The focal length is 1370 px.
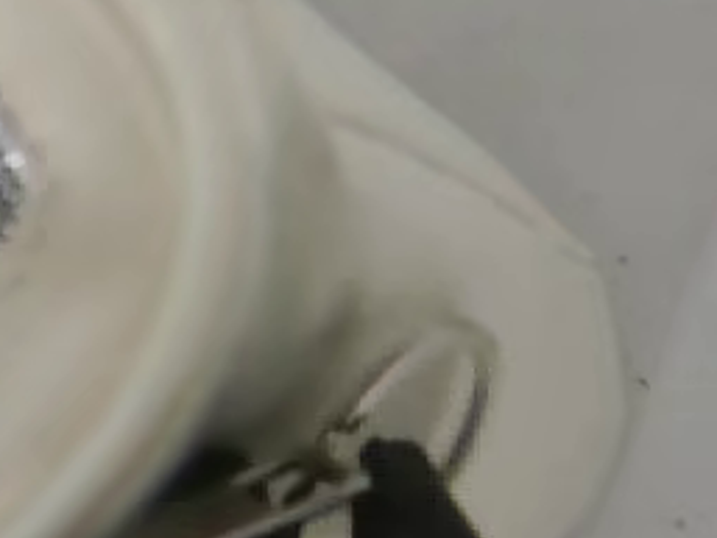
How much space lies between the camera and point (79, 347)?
0.269 ft

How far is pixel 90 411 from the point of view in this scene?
82 mm

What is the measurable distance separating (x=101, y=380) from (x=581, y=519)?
0.381 feet

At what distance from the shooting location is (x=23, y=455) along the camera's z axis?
81mm

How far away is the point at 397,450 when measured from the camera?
0.118 metres

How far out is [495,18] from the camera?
203 millimetres

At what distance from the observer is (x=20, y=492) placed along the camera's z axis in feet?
0.265

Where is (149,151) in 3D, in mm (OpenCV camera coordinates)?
(-13, -7, 83)

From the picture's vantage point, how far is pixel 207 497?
0.104 m

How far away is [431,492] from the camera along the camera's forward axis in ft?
0.352

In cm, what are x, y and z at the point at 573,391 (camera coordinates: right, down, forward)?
(2.8, 1.6, 18.1)

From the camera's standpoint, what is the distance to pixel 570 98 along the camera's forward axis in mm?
196

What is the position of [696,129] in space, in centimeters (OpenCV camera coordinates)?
(4.6, -1.9, 18.9)
